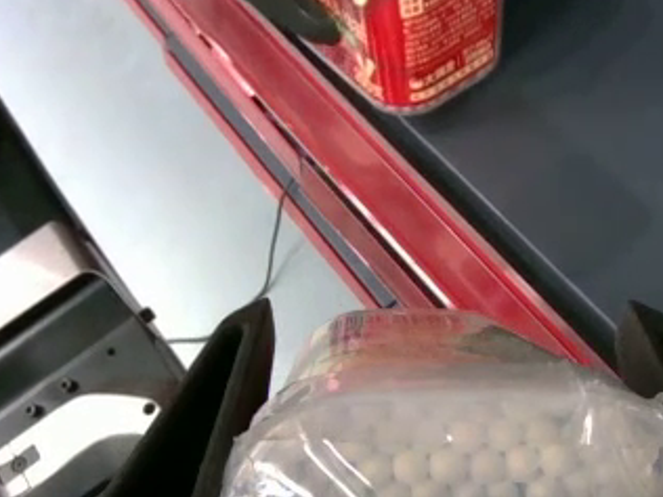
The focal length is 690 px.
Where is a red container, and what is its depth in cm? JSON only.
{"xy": [422, 17], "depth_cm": 21.3}
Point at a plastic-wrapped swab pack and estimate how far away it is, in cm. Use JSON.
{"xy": [468, 495], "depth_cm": 8.5}
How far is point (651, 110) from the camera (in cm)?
23.7
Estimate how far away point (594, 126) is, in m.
0.241
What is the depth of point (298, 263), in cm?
135.8
